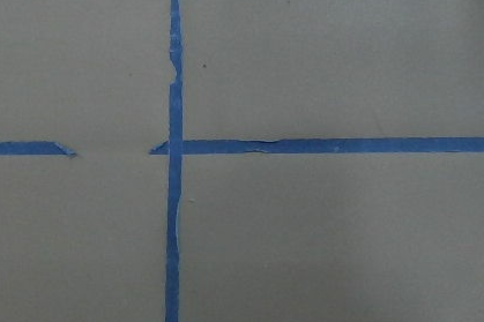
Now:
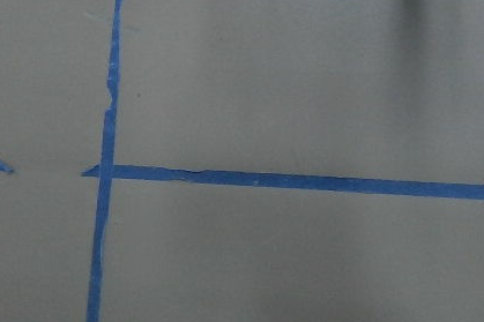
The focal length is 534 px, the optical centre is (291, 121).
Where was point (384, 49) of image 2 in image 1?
[462, 1]
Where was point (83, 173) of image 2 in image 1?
[151, 151]
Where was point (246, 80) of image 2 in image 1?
[318, 43]
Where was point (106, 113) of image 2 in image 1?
[171, 87]
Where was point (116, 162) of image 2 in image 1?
[185, 137]
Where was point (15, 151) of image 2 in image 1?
[76, 134]
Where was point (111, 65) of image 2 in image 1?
[172, 36]
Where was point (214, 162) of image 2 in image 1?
[290, 130]
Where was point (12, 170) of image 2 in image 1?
[74, 153]
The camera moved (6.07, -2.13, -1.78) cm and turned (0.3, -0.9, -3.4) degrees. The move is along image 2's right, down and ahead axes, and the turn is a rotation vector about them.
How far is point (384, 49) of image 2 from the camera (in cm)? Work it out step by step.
Match in image 1: (462, 1)
Lens distortion: small
Without the rotation = (462, 1) rotated by (-0.3, 0.9, 3.4) degrees = (478, 14)
Shift in x = 478 - 384 = 94 px
Pixels from centre = 478 - 291 = 187 px
Depth = (focal length * move right - pixels from centre * move ahead) / shift = (534 * 6.07 - 187 * (-1.78)) / 94 = (3241.38 - (-332.86)) / 94 = 3574.24 / 94 = 38.0 cm
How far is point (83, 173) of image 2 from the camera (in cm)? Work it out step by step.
Match in image 1: (151, 151)
Lens distortion: small
Without the rotation = (151, 151) rotated by (-0.3, 0.9, 3.4) degrees = (158, 146)
Shift in x = 158 - 83 = 75 px
Pixels from centre = 158 - 291 = -133 px
Depth = (focal length * move right - pixels from centre * move ahead) / shift = (534 * 6.07 - (-133) * (-1.78)) / 75 = (3241.38 - 236.74) / 75 = 3004.64 / 75 = 40.1 cm
